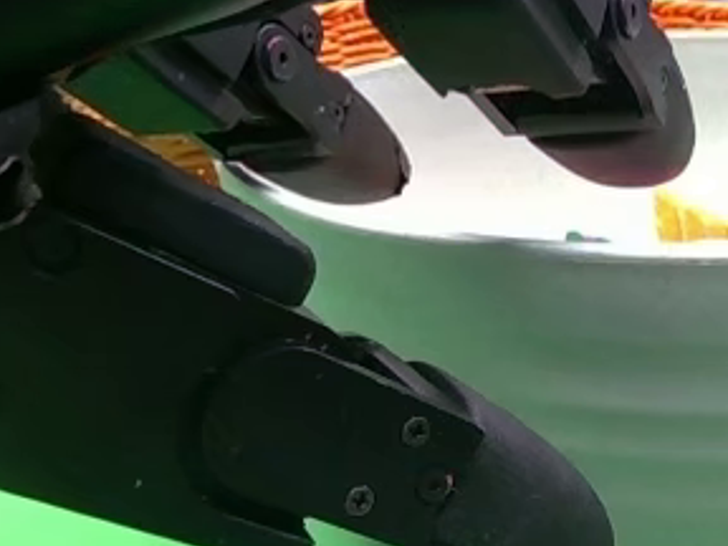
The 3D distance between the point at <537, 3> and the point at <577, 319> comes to 4.7 cm.
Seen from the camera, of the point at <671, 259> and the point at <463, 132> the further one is the point at <463, 132>.
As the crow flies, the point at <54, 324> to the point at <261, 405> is 2.3 cm.
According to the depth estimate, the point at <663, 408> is 15.1 cm from the camera.
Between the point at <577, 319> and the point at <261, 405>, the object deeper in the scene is the point at <577, 319>.
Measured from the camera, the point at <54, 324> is 9.9 cm away.
